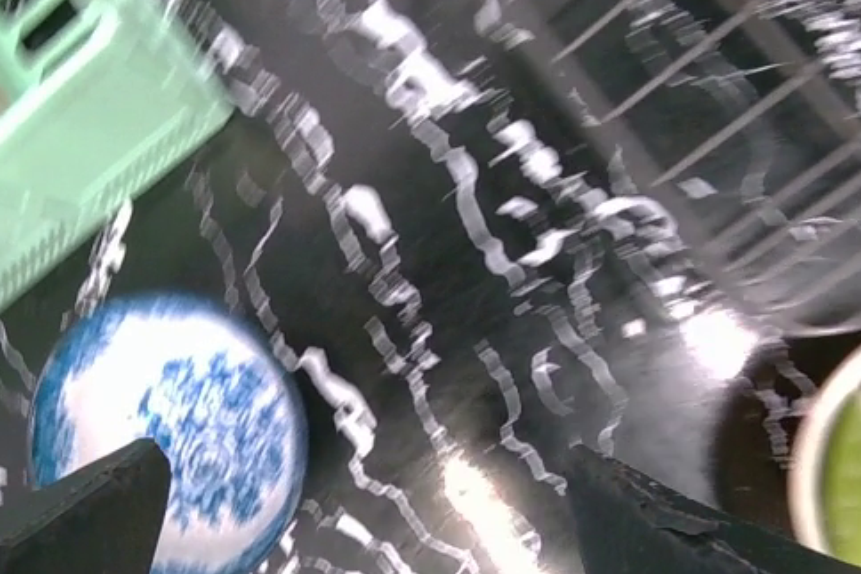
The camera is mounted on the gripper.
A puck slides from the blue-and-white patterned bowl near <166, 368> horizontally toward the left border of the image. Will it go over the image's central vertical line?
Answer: no
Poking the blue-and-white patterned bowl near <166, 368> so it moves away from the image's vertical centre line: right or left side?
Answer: right
